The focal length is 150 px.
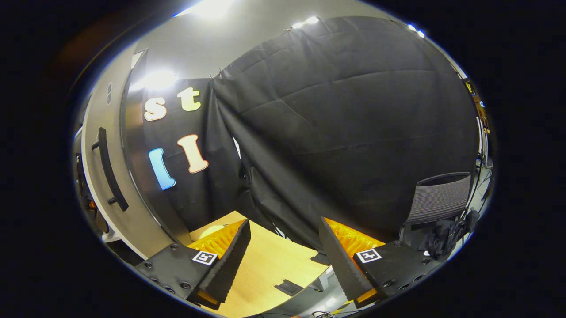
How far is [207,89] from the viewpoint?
105.5 cm

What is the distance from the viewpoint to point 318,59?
1.665ft

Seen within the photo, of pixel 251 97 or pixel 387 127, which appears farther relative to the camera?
pixel 251 97

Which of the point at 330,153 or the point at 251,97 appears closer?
the point at 330,153

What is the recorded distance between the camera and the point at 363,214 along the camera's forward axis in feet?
2.164

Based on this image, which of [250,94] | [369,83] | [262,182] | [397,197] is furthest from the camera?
[262,182]

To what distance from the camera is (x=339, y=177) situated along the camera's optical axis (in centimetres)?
67.1

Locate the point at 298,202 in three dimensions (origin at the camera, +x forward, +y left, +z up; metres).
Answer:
(0.838, -0.092, -0.278)

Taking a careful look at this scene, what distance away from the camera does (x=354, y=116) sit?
0.526 metres

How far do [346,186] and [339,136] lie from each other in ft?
0.954

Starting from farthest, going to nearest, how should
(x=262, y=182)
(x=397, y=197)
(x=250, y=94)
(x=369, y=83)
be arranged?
(x=262, y=182) → (x=250, y=94) → (x=397, y=197) → (x=369, y=83)

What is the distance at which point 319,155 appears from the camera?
691 mm

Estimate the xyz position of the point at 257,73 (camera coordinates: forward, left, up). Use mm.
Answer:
(764, 177, 683)

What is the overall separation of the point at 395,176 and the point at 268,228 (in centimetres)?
101.3

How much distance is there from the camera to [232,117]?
1011 mm

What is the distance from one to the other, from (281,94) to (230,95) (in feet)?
1.661

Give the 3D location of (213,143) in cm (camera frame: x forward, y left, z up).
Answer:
(103.7, 56.5, 17.7)

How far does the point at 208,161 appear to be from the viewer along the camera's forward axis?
99.6 centimetres

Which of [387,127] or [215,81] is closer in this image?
[387,127]

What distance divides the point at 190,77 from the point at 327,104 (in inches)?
52.95

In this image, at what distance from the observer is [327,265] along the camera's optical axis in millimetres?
339

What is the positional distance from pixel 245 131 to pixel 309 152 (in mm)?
524

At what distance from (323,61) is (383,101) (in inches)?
14.06
